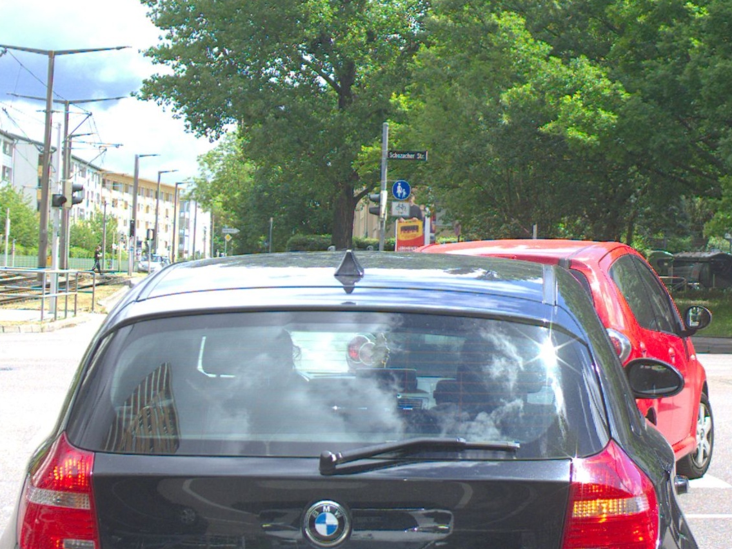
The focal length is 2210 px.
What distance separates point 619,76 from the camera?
1770 inches

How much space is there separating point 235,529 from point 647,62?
4228 cm

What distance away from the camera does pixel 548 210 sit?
5106 centimetres

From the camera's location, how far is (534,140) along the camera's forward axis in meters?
49.5

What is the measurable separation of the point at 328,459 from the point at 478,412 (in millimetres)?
710

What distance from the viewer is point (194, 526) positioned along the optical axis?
466cm

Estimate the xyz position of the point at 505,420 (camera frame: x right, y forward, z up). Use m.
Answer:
(0.33, 5.17, -0.34)

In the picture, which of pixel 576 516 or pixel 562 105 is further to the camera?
pixel 562 105

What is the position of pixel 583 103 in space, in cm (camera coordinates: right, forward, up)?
(438, 4448, 341)

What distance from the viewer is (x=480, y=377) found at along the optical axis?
6.10 metres

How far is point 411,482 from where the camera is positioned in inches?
181

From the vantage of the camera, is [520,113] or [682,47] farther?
[520,113]

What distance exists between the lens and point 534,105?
4670 centimetres

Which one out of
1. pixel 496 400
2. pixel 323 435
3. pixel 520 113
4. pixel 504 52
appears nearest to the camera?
pixel 323 435

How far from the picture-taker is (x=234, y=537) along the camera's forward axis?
469 cm

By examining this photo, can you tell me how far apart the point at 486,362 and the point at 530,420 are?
0.92ft

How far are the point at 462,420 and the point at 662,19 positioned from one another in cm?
4101

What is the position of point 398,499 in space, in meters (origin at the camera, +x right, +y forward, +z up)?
(0.07, 4.53, -0.46)

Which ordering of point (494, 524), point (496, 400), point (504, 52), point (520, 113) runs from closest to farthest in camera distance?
1. point (494, 524)
2. point (496, 400)
3. point (520, 113)
4. point (504, 52)

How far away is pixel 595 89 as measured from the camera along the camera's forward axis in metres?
44.9

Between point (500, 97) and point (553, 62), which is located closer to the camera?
point (553, 62)

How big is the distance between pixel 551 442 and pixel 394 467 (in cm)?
44

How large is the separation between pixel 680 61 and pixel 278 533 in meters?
40.1
